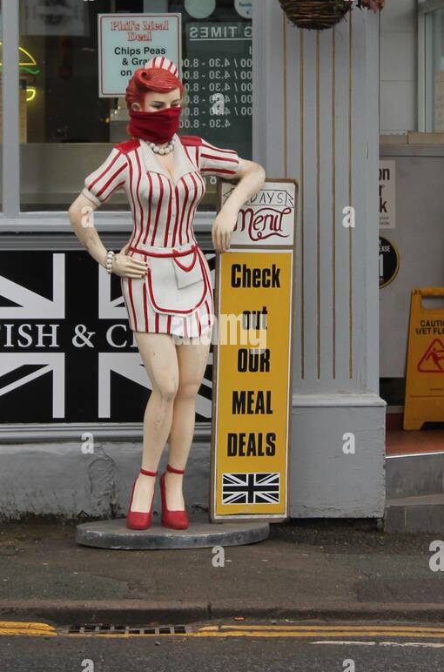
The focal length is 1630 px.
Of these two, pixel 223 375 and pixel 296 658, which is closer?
pixel 296 658

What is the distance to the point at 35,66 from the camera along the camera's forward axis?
31.7 feet

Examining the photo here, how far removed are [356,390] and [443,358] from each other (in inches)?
73.6

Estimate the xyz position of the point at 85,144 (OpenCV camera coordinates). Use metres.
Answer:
(-0.81, -1.13, 9.68)

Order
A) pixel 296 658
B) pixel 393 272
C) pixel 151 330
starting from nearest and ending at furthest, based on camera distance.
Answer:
1. pixel 296 658
2. pixel 151 330
3. pixel 393 272

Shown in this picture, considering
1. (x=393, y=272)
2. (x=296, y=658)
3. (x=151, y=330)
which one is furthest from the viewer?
(x=393, y=272)

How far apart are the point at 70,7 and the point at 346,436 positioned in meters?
2.99

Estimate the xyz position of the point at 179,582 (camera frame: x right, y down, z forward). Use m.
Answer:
(-0.21, 1.21, 7.95)

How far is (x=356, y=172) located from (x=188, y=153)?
1297 mm

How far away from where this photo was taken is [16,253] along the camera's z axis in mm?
9589

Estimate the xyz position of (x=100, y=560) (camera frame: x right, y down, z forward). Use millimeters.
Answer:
(-636, 1173, 8522)

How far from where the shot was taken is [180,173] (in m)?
8.61

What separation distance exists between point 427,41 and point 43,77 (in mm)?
4757

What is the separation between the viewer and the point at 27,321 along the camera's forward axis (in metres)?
9.59

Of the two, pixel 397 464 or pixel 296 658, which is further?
pixel 397 464

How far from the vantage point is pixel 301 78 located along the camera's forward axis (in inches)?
374

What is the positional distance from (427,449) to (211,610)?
3016 millimetres

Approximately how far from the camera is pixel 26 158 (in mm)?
9656

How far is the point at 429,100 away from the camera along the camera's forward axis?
43.8 feet

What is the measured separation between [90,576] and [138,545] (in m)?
0.69

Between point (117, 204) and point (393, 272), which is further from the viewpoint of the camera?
point (393, 272)

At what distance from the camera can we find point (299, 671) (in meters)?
6.52

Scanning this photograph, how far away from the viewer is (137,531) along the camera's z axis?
8.81 metres
